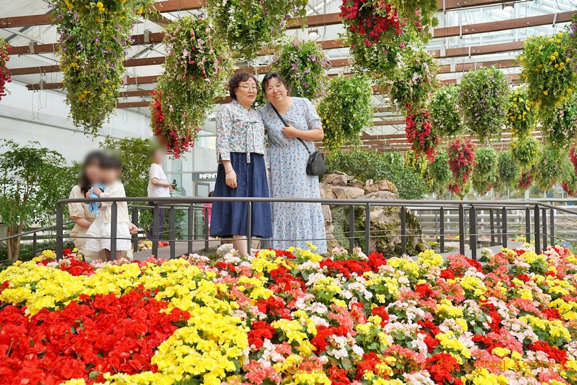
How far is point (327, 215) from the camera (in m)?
5.660
